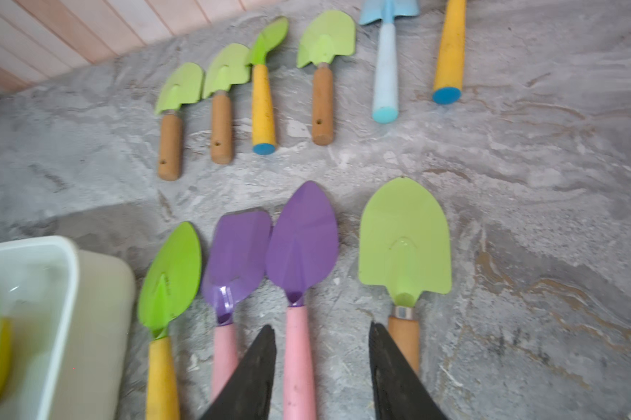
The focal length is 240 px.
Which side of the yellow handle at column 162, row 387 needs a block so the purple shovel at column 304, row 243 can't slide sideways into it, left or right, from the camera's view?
Right

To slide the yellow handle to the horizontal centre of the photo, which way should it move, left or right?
Right

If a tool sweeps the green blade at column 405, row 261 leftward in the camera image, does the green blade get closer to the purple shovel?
Yes

